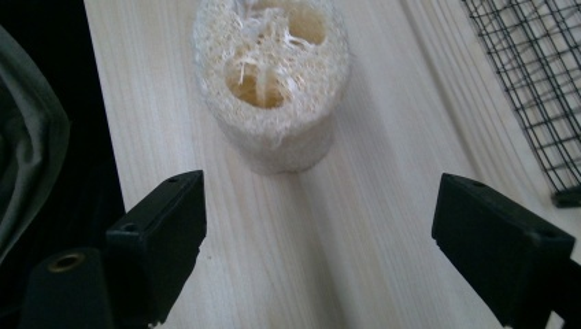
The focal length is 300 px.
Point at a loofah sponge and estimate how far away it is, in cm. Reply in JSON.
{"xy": [272, 47], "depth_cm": 10.6}
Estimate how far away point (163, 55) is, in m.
0.198
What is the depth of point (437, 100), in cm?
18.5
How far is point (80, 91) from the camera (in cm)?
29.9
